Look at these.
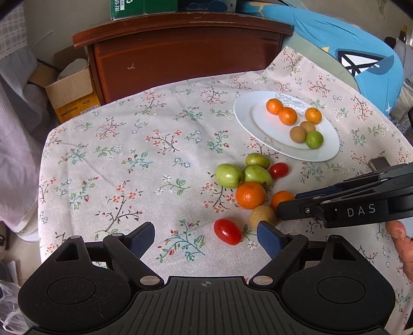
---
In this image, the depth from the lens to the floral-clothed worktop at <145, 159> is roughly 25.0 centimetres.
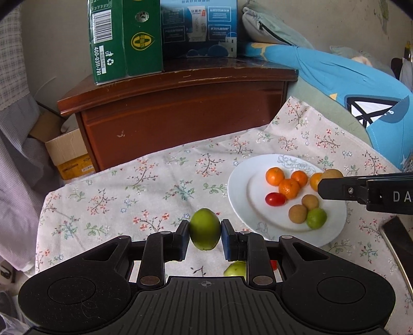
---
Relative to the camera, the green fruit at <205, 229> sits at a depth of 14.0 centimetres.
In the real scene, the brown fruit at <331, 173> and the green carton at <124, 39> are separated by 32.2 centimetres, point to point.
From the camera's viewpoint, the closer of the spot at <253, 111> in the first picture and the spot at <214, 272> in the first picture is the spot at <214, 272> in the first picture.
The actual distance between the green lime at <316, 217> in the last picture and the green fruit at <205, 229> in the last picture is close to 17.5 centimetres.
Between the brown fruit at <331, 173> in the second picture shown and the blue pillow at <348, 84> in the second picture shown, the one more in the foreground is the brown fruit.
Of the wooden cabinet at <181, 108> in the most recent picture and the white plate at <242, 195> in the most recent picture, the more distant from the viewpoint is the wooden cabinet.
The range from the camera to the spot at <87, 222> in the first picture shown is 18.6 centimetres.
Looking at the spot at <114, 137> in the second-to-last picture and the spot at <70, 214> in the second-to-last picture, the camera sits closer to the spot at <70, 214> in the second-to-last picture.
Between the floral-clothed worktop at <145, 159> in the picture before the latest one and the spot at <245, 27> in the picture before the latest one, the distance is 34.4 centimetres.
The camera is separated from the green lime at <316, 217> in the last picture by 22.9 centimetres.
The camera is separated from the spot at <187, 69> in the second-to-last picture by 35.9 centimetres.
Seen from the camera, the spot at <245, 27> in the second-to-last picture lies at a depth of 31.0 centimetres.
